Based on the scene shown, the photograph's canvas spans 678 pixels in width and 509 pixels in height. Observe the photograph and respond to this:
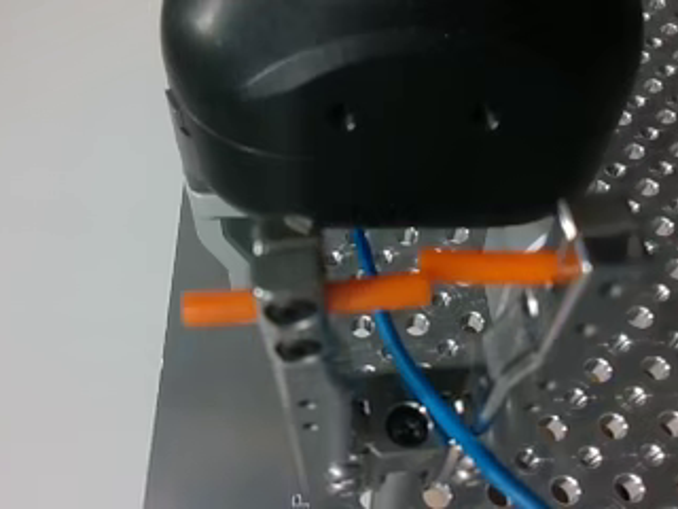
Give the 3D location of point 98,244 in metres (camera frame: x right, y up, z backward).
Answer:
(-0.104, 0.004, -0.278)

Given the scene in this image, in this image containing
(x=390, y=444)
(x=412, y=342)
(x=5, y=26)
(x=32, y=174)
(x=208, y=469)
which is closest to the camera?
(x=390, y=444)

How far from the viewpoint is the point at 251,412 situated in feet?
0.707

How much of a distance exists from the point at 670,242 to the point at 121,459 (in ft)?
0.718

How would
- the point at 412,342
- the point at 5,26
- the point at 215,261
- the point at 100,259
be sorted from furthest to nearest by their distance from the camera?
the point at 5,26 > the point at 100,259 > the point at 215,261 > the point at 412,342

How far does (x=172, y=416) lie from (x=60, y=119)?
0.622ft

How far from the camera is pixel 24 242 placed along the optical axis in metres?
0.280

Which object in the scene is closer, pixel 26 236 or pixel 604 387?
pixel 604 387

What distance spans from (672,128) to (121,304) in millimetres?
246

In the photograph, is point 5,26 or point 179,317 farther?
point 5,26

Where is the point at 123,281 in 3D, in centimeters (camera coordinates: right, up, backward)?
(-8.9, -1.1, -26.4)

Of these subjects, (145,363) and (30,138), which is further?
(30,138)

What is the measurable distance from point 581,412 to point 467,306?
53mm

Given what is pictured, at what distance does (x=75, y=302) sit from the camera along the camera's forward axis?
25.9 cm

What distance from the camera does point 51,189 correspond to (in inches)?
11.81

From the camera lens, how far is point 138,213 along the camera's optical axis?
0.945 feet

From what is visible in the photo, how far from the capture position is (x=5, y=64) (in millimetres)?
359

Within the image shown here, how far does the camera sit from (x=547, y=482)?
0.201 metres

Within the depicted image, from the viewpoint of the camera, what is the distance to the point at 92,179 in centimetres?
30.3

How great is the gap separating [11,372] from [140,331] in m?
0.049

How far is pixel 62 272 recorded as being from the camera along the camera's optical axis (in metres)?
0.269

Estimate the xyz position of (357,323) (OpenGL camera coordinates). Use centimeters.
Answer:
(0.7, -2.5, -23.5)

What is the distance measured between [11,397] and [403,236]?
0.159 metres
